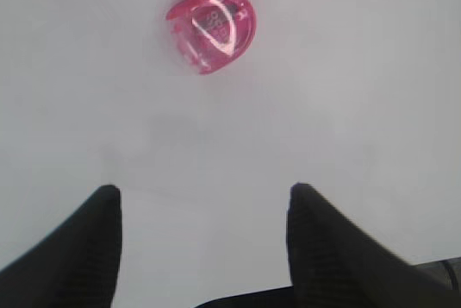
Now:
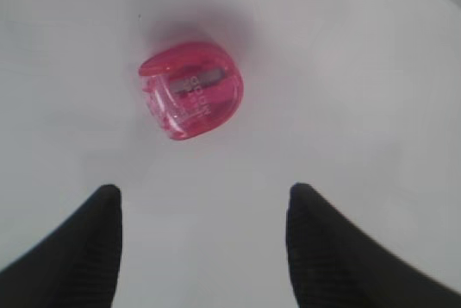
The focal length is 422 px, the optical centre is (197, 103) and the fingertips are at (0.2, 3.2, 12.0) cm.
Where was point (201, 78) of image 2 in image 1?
[220, 14]
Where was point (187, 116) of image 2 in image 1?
[211, 51]
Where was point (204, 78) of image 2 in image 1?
[223, 13]
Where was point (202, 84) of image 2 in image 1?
[222, 18]
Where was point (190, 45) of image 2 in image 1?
out of view
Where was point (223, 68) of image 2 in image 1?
[238, 4]
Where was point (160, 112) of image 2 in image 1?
[188, 50]
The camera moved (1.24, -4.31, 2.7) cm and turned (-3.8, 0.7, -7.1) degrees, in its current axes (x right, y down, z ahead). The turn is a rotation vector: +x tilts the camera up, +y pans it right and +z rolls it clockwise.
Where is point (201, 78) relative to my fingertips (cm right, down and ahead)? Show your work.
Match in image 1: (220, 14)
Lens distortion: small
Corrected for the turn = (220, 14) rotated by (3.8, -0.7, 7.1) degrees = (228, -12)
Parallax in y = -12 - 78 = -90 px
Pixels from centre = -12 - 103 = -115 px
Depth = (focal length * move down - pixels from centre * move ahead) / parallax = (422 * (-4.31) - (-115) * 2.7) / (-90) = (-1818.82 - (-310.5)) / (-90) = -1508.32 / (-90) = 16.8 cm
Right of the camera = (x - centre x) * depth / focal length = (201 - 197) * 16.8 / 422 = 0.2 cm
Down from the camera = (y - centre y) * depth / focal length = (78 - 103) * 16.8 / 422 = -1.0 cm
From the fingertips = (right, down, depth) - fingertips = (0.2, -1.0, 16.8) - (0.2, 3.2, 12.0) = (0.0, -4.2, 4.8) cm
Would closing now pinch that exact spot? no
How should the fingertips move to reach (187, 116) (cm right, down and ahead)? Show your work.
Match in image 1: (211, 51)
Lens distortion: small
Corrected for the turn = (211, 51) rotated by (3.8, -0.7, 7.1) degrees = (214, 24)
Parallax in y = 24 - 116 = -92 px
Pixels from centre = 24 - 103 = -79 px
Depth = (focal length * move down - pixels from centre * move ahead) / parallax = (422 * (-4.31) - (-79) * 2.7) / (-92) = (-1818.82 - (-213.3)) / (-92) = -1605.52 / (-92) = 17.5 cm
Right of the camera = (x - centre x) * depth / focal length = (187 - 197) * 17.5 / 422 = -0.4 cm
Down from the camera = (y - centre y) * depth / focal length = (116 - 103) * 17.5 / 422 = 0.5 cm
From the fingertips = (right, down, depth) - fingertips = (-0.4, 0.5, 17.5) - (0.2, 3.2, 12.0) = (-0.6, -2.7, 5.5) cm
Would closing now pinch that exact spot? no
